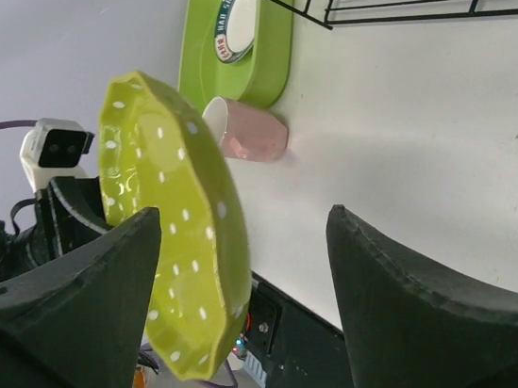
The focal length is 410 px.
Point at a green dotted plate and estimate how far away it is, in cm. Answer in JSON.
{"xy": [165, 171], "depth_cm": 27.0}
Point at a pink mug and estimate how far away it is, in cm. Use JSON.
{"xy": [251, 136], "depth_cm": 55.4}
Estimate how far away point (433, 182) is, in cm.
39.4
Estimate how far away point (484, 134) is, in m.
0.359
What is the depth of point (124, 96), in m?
0.274
